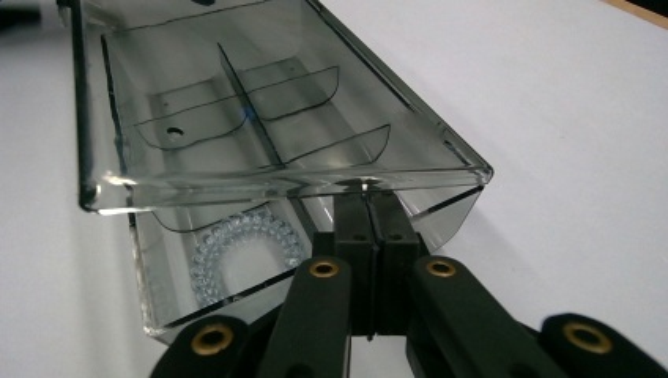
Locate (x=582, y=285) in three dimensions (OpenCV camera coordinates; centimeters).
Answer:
(11.3, 4.4, 15.4)

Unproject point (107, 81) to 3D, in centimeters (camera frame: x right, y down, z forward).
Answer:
(-11.0, -5.3, 16.6)

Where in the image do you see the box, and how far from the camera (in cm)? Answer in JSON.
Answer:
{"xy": [260, 150], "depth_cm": 19.6}

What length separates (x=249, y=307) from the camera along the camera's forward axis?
0.295 feet

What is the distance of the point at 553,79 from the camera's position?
0.246 metres

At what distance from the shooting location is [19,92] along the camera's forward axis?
23.2 cm

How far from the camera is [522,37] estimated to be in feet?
0.918

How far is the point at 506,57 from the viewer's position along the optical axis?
262mm

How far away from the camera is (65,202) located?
178mm

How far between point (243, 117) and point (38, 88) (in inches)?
6.12

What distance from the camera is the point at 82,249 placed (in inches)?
6.39

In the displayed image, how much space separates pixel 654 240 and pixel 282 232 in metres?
0.183

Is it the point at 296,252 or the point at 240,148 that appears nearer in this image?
the point at 296,252

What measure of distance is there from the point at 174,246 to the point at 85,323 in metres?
0.045

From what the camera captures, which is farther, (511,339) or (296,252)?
(296,252)

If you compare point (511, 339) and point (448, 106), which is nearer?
point (511, 339)

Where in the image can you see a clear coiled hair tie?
[246, 254]

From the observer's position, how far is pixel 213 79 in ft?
0.780

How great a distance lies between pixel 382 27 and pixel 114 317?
0.273 metres
